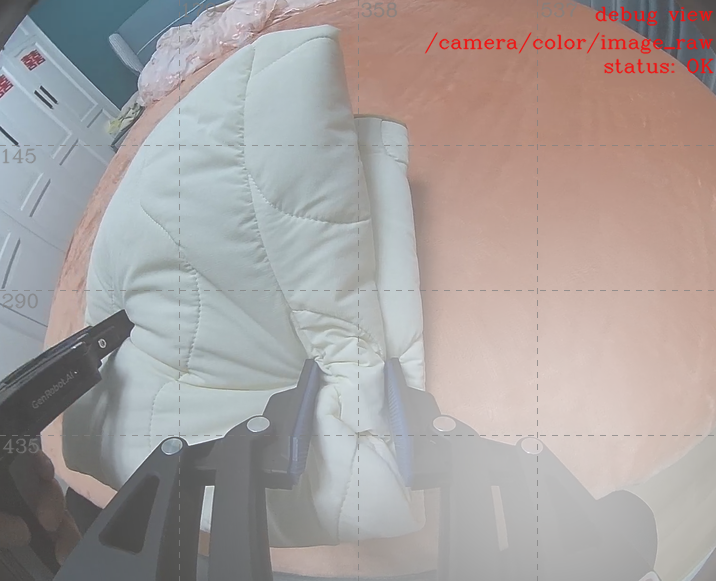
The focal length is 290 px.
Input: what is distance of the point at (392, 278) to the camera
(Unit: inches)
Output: I'd say 4.6 inches.
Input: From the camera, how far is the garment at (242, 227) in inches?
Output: About 3.9 inches from the camera.
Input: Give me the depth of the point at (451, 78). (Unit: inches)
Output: Approximately 8.9 inches.
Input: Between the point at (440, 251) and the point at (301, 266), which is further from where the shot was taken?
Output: The point at (440, 251) is more distant.
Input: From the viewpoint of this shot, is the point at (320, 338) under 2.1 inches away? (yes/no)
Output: no
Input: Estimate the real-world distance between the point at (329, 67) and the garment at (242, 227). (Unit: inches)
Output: Just about 2.8 inches.
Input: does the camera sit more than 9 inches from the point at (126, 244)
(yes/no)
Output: no
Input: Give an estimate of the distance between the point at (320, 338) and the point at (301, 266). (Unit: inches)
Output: The distance is about 1.1 inches.
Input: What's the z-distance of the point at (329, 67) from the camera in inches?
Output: 3.6 inches, roughly.
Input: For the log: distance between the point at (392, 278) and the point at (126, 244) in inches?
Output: About 5.2 inches, straight-line.
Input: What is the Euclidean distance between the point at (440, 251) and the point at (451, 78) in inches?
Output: approx 8.4 inches
